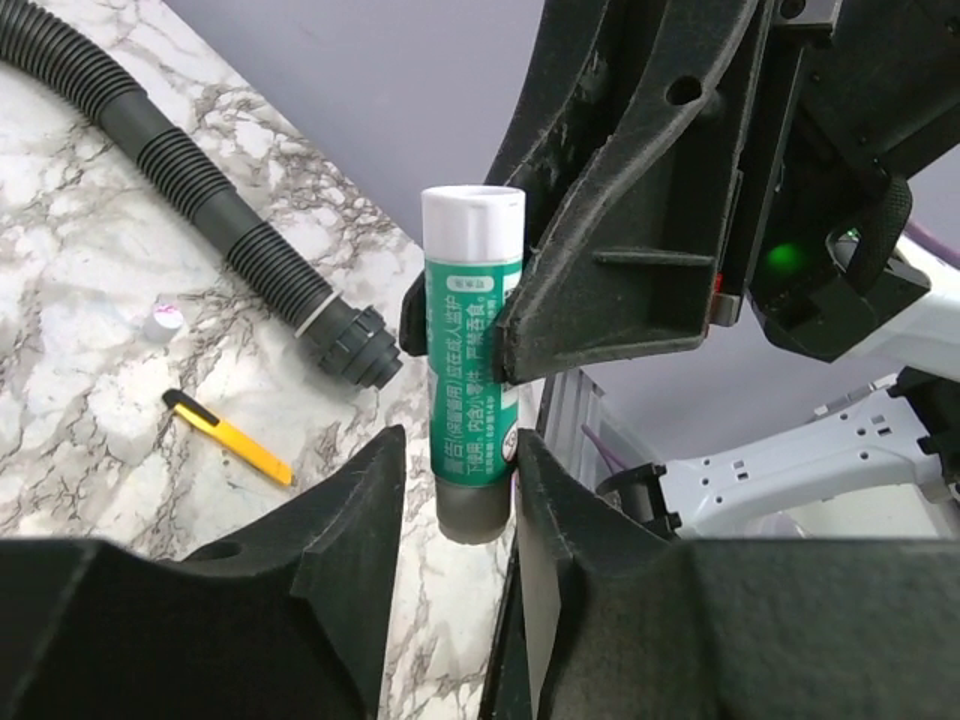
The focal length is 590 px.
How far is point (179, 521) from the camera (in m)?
0.36
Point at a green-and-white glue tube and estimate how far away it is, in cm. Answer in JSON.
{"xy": [471, 221], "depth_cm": 10.7}
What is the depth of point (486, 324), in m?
0.12
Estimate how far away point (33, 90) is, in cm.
44.3
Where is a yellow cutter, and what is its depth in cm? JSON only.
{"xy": [177, 401], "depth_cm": 39.4}
